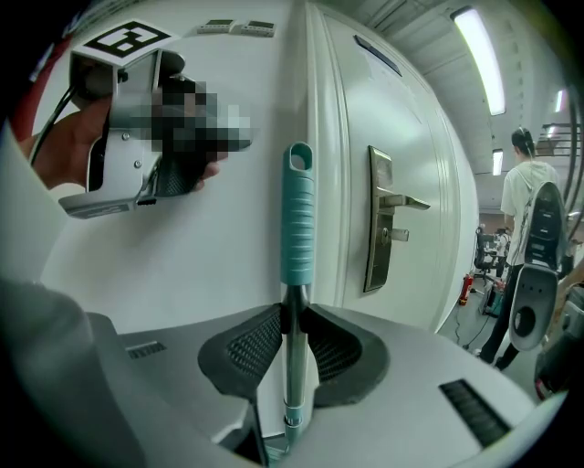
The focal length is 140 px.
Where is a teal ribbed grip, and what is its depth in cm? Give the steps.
Location: (297, 267)
Edge pixels: (282, 213), (313, 213)
Size in pixels = 313 − 282 = 31 px
Real size ≈ 2.2 cm
Depth = focal length × real size ÷ size in pixels = 140 × 2.2 ÷ 31 = 9.9 cm
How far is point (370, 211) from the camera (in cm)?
28.0
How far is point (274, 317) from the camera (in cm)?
8.8
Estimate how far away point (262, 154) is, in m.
0.19
